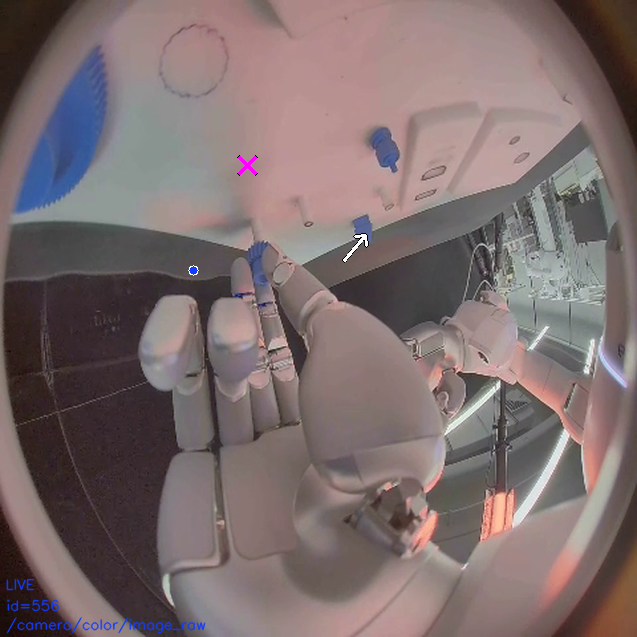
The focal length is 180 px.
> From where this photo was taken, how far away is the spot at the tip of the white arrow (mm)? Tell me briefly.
I'd estimate 191 mm.
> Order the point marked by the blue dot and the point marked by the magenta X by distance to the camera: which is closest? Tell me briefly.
The point marked by the magenta X is nearer the lens.
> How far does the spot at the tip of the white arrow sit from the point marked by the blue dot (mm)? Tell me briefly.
I'd say 195 mm.
